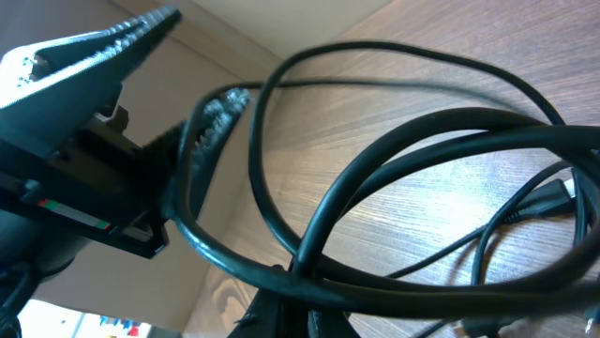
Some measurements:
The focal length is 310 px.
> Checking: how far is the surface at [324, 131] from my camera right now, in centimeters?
54.7 cm
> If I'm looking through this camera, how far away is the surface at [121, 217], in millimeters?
140 mm
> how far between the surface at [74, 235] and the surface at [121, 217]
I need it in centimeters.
2.3 cm
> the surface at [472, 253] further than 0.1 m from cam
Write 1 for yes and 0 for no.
1
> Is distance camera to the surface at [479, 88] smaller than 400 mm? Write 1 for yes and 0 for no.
1
